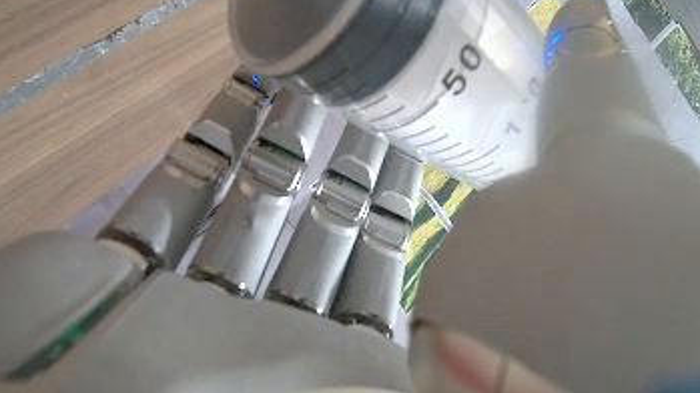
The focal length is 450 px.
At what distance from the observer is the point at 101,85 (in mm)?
293

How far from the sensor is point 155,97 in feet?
1.211

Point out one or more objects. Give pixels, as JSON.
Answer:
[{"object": "syringe", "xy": [398, 7]}]

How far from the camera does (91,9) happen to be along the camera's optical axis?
0.227 m

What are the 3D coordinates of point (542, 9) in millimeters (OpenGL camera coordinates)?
(321, 287, -738)

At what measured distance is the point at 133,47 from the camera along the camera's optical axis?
0.928 ft

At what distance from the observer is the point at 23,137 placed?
277mm

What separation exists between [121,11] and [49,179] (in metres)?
0.171

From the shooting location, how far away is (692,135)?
805 mm

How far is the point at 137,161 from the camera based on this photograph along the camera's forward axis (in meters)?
0.468

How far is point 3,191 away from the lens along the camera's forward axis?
31.2 cm

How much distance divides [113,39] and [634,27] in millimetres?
874

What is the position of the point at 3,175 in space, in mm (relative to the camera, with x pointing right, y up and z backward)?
(-224, 13, -295)

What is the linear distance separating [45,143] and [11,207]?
0.262 ft
